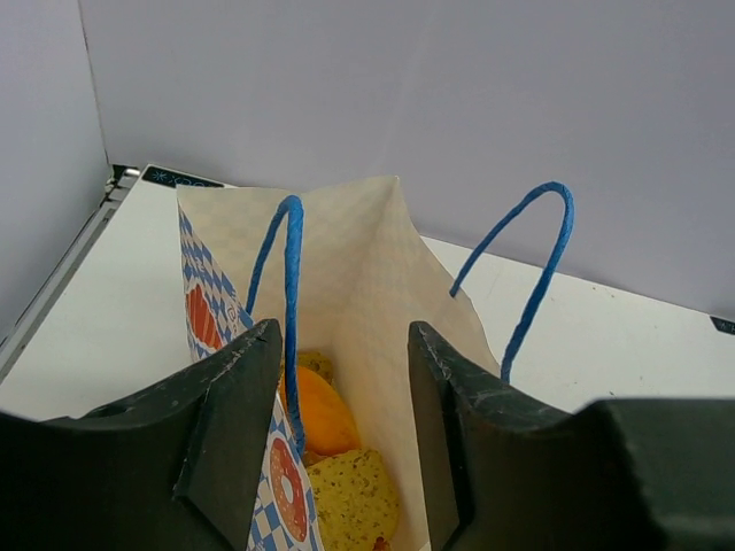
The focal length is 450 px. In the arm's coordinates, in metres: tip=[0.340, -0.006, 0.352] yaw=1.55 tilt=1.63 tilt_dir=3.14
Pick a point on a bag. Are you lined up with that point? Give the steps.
Bag: at (371, 280)
Spot straight below the gripper: below the image
Error right in the image ≈ 0.057 m
Error up in the image ≈ 0.162 m
Image right, in the arm's axes = (cos(yaw), sin(yaw)) = (cos(1.55), sin(1.55)) = (0.021, 1.000)
Image up, in the arm's axes = (-sin(yaw), cos(yaw)) = (-1.000, 0.021)
Move = error right × image right + error up × image up = 0.057 × (0.021, 1.000) + 0.162 × (-1.000, 0.021) = (-0.161, 0.060) m
Goal = tip + move = (0.340, -0.006) + (-0.161, 0.060) = (0.179, 0.054) m
Distance to move = √((-0.161)² + 0.060²) = 0.172 m
Lined up (within 0.02 m)? 0.172 ≥ 0.02, so no
